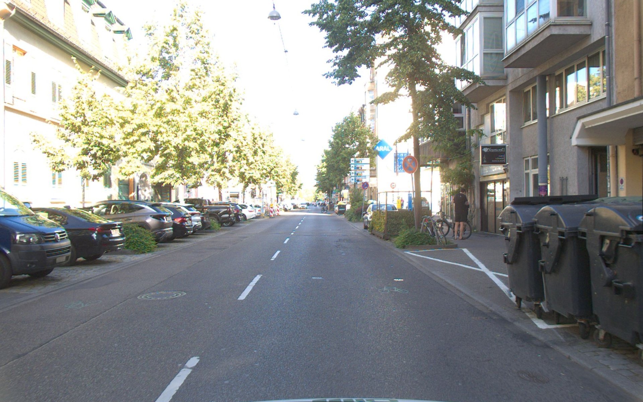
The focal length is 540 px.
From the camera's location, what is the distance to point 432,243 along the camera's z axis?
692 inches

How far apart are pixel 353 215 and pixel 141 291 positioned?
35.3 meters

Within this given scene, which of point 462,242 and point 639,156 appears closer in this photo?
point 639,156

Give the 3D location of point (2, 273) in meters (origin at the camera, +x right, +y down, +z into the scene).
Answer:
(-6.08, 1.36, 10.13)

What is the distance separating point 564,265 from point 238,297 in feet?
15.7

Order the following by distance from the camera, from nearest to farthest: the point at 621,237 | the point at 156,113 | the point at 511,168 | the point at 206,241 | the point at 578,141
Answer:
the point at 621,237
the point at 578,141
the point at 511,168
the point at 206,241
the point at 156,113

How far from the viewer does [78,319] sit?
24.4 ft

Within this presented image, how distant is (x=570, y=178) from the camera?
674 inches

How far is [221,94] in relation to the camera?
28.9 m

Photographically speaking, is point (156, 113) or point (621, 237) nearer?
point (621, 237)

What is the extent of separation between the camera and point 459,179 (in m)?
25.3

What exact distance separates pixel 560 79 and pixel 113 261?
15194 millimetres

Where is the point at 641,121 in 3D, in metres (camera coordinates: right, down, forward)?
(6.81, -1.58, 11.71)

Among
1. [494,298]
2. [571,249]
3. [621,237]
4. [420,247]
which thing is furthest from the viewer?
[420,247]

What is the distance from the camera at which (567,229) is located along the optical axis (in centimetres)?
600

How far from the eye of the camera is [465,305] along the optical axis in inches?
322

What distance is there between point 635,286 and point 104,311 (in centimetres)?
680

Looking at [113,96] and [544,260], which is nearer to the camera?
[544,260]

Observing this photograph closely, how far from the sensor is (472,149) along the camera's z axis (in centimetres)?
2562

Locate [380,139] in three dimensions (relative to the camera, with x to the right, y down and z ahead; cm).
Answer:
(520, -537, 5270)

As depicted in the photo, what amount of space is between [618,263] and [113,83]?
32690 mm

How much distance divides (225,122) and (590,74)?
61.6 ft

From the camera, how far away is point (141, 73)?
97.9 ft
